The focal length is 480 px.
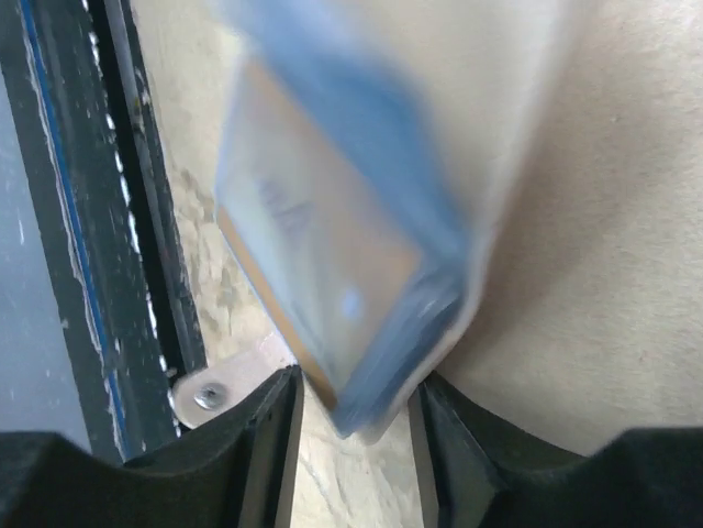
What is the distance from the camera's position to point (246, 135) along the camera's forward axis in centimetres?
17.2

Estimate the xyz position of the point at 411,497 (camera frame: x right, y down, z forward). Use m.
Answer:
(0.021, 0.083, 0.167)

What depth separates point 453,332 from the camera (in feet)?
0.429

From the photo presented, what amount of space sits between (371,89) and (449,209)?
4.3 centimetres

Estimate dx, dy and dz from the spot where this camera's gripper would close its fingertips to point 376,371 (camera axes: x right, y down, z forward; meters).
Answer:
(0.006, -0.008, -0.013)

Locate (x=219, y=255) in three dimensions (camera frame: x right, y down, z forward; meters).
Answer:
(-0.058, -0.004, 0.212)

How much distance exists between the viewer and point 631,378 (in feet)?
0.379

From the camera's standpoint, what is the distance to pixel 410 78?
0.441 feet

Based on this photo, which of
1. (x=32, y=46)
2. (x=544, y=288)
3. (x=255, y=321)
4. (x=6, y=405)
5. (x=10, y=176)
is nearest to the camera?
(x=544, y=288)

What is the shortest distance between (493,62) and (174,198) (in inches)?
6.28

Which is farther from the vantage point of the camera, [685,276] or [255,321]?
[255,321]

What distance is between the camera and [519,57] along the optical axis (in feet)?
0.389

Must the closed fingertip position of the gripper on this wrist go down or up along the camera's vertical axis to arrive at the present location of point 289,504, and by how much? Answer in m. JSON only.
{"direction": "down", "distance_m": 0.019}

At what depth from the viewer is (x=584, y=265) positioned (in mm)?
117

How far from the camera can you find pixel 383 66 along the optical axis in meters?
0.138

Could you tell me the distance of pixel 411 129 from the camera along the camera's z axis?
0.437 feet

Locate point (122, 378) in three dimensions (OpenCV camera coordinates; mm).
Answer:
(-136, 68, 283)

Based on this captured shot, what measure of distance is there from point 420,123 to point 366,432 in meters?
0.109

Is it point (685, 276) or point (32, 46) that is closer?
point (685, 276)

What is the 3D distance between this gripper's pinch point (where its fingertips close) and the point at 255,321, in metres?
0.073

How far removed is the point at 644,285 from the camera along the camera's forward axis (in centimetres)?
11.0

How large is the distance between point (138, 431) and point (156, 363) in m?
0.058

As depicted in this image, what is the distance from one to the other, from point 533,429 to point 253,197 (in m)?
0.116

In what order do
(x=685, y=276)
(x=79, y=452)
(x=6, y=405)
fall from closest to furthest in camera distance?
(x=79, y=452) → (x=685, y=276) → (x=6, y=405)

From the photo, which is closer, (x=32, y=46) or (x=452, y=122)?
(x=452, y=122)

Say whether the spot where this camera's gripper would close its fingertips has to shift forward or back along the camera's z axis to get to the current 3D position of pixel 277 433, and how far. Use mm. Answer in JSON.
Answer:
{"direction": "back", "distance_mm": 46}

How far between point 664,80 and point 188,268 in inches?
7.82
